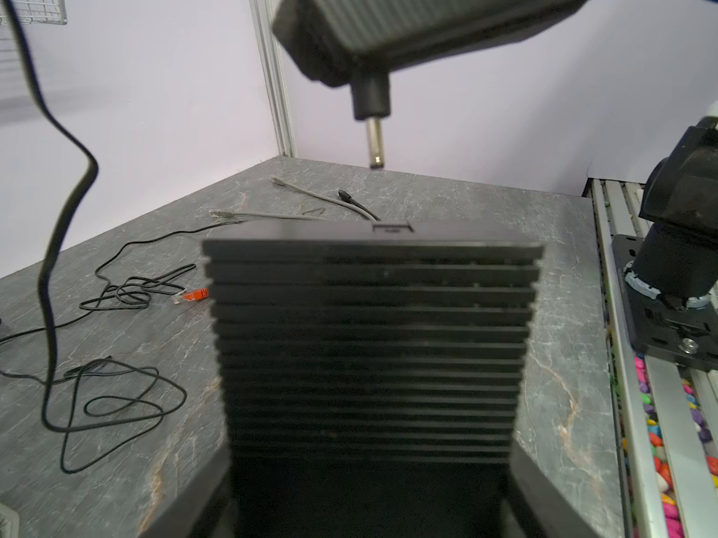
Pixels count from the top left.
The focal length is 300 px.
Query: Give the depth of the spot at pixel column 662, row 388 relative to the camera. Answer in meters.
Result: about 0.242m
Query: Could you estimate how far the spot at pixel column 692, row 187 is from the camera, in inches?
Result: about 9.7in
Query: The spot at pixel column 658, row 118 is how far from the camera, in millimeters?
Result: about 489mm
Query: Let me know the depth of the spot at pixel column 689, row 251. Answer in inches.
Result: about 10.7in
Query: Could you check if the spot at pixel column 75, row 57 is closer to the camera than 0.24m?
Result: nope
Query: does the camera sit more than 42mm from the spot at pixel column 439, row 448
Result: yep
